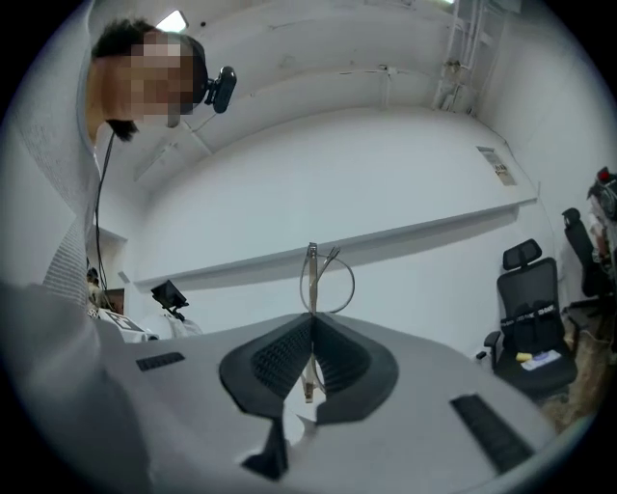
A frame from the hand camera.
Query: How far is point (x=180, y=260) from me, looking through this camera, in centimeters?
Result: 117.6 centimeters
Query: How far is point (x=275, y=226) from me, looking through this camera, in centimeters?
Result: 104.4 centimeters
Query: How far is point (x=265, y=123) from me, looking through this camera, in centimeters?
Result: 149.3 centimeters
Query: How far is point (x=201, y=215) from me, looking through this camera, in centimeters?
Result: 128.5 centimeters
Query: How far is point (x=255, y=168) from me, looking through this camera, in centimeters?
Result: 131.6 centimeters
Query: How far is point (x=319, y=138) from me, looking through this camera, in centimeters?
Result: 129.1 centimeters
